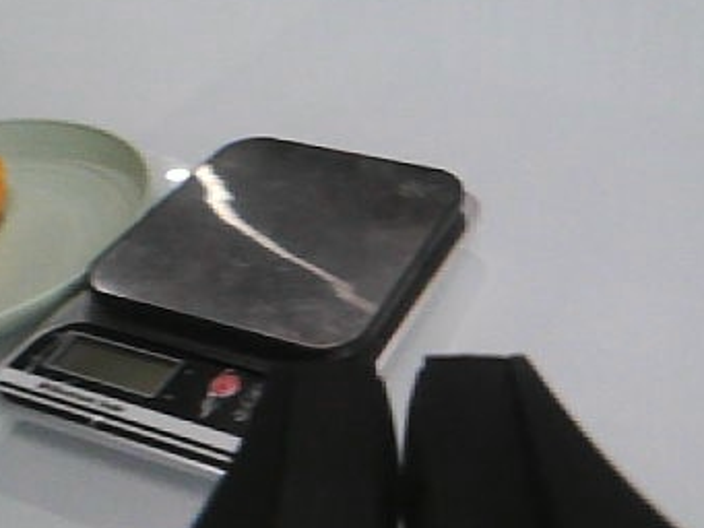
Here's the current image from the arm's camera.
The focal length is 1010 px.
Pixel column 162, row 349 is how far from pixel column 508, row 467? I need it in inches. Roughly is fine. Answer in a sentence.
Going straight from pixel column 508, row 467 to pixel column 162, row 349 covers 14 in.
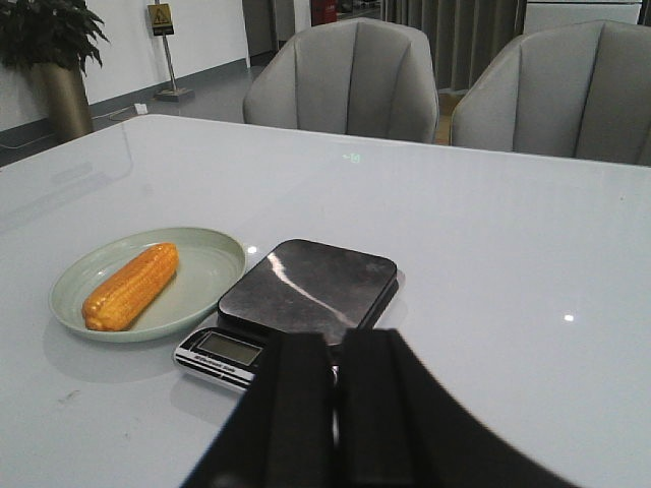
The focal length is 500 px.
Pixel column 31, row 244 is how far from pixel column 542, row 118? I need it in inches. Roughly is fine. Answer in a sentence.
Going straight from pixel column 542, row 118 to pixel column 31, row 244 covers 39 in.
